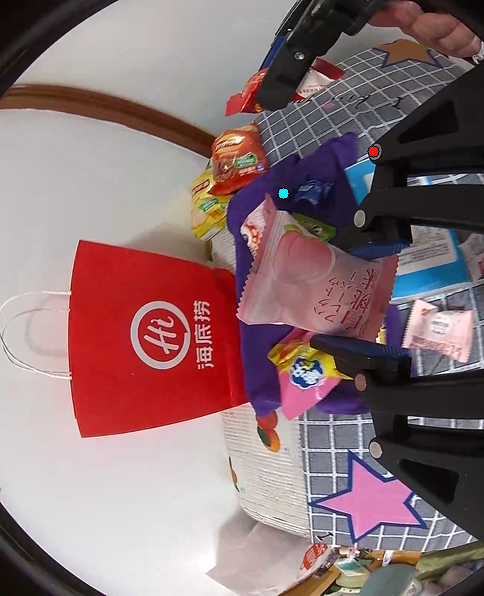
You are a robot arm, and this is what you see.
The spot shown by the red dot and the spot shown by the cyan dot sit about 29.8 cm from each other.
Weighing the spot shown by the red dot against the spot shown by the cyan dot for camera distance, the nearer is the spot shown by the red dot.
